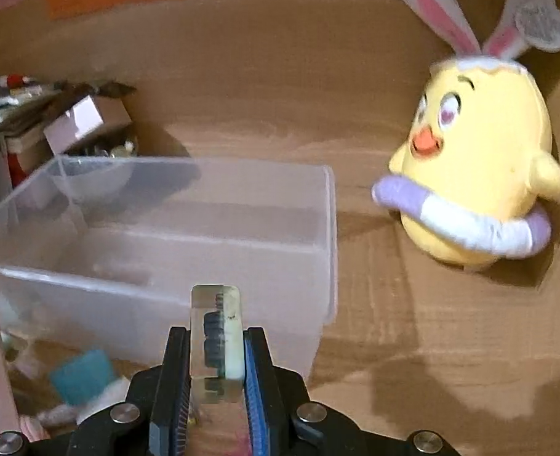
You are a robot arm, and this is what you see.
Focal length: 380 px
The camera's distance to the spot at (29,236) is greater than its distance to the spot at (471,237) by 3.6 cm.
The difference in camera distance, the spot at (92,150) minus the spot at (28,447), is 31.1 cm.
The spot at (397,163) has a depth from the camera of 38.8 cm.
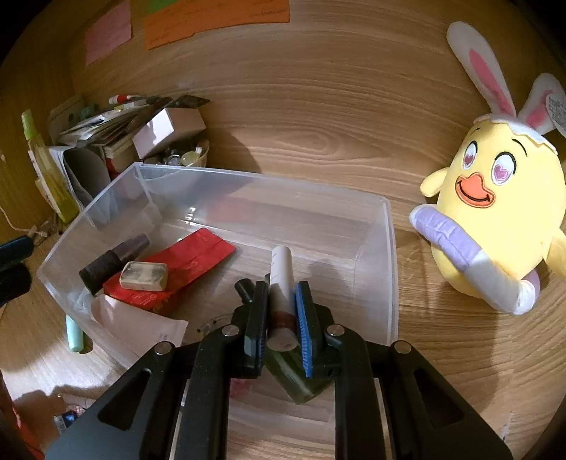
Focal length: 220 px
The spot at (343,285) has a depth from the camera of 18.6 cm.
